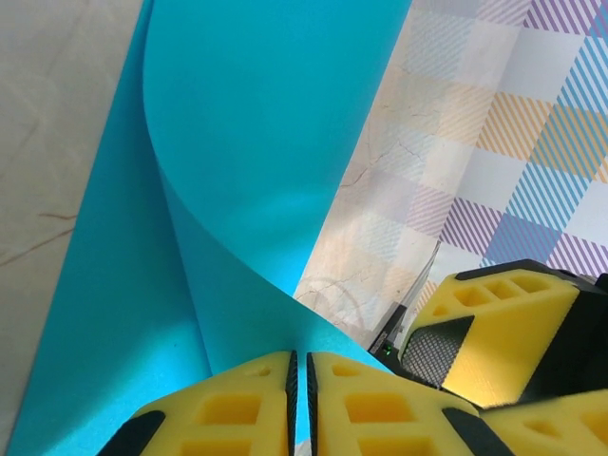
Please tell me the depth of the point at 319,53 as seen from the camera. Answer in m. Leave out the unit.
0.101
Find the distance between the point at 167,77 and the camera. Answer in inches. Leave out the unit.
2.5
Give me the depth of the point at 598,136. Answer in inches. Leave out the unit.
19.9
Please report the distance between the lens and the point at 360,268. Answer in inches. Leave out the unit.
9.3
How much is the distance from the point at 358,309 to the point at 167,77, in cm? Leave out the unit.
24.3
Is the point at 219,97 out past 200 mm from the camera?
nope
